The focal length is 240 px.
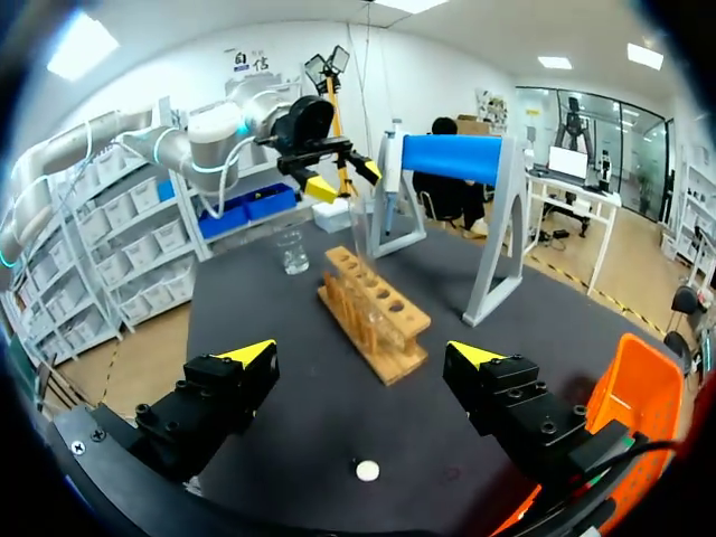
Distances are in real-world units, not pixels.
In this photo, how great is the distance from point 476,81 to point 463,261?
14.695ft

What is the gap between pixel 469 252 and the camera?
51.5 cm

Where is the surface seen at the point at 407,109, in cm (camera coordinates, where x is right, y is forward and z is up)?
(60.0, 265.2, 203.0)

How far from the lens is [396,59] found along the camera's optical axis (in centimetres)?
225.8

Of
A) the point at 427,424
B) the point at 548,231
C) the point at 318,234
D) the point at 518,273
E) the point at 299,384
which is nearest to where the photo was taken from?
the point at 427,424

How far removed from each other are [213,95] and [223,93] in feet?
0.347

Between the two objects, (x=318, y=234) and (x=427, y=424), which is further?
(x=318, y=234)

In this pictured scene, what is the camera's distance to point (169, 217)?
1.664m

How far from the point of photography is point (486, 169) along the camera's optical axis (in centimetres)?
27.3

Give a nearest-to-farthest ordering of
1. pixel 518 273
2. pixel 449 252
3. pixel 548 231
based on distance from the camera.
pixel 518 273 < pixel 449 252 < pixel 548 231

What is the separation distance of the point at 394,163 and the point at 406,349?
1.047 ft

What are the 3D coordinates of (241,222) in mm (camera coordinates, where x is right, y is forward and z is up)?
(-974, 1698, 311)

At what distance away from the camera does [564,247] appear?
1750mm

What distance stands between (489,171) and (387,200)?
21.4cm

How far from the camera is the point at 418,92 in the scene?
261.4 cm

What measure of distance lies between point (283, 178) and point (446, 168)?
2297 millimetres

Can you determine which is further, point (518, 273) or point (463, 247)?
point (463, 247)

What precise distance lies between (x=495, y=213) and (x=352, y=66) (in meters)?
2.843

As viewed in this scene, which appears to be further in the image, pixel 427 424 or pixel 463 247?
pixel 463 247

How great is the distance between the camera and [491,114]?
3.416m

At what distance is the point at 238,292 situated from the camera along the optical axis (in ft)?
1.638

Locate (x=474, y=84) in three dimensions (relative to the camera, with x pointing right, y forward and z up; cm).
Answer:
(200.3, 298.7, 315.5)

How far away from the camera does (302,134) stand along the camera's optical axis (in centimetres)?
30.4
